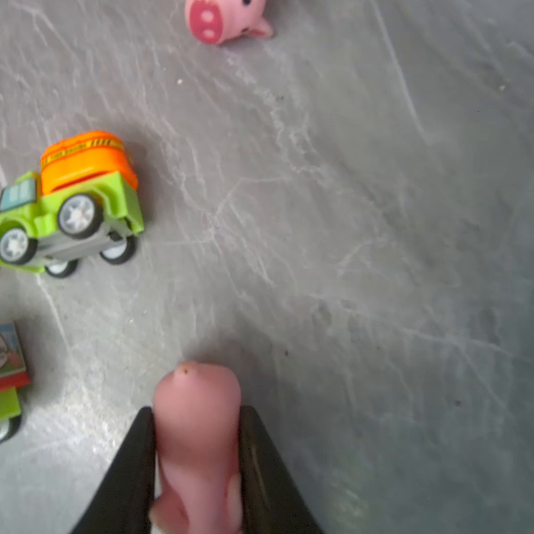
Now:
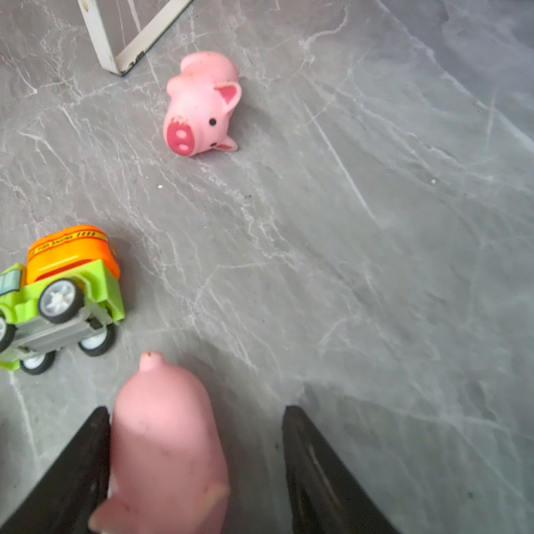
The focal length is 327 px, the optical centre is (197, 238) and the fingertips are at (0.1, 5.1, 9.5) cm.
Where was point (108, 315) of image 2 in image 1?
[128, 228]
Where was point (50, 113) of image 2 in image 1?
out of view
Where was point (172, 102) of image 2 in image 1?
out of view
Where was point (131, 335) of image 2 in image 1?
[151, 246]
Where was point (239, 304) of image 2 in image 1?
[261, 220]
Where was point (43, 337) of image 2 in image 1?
[65, 249]
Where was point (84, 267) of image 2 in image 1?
[101, 179]
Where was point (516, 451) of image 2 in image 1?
[511, 371]
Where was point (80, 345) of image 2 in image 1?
[102, 254]
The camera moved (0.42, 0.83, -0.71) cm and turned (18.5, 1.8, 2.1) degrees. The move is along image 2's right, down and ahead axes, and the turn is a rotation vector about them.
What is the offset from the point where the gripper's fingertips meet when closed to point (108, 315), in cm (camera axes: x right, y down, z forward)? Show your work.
In image 1: (128, 228)
Lens distortion: small, but non-square pixels can throw off triangulation
Depth by eye ~ 11.1 cm
Right of the camera ~ -3.0 cm
Down from the camera ~ 2.4 cm
From the fingertips = (right, down, depth) - fingertips = (-3.0, 2.4, 11.1) - (0.1, 5.1, 9.5) = (-3.1, -2.7, 1.6) cm
Between the fingers? no
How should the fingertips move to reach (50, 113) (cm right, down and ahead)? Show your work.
In image 1: out of view, so can't triangulate
Depth by eye ~ 17.6 cm
Right of the camera ~ -7.9 cm
Down from the camera ~ -6.3 cm
From the fingertips = (right, down, depth) - fingertips = (-7.9, -6.3, 17.6) - (0.1, 5.1, 9.5) = (-8.0, -11.4, 8.1) cm
Between the fingers? no
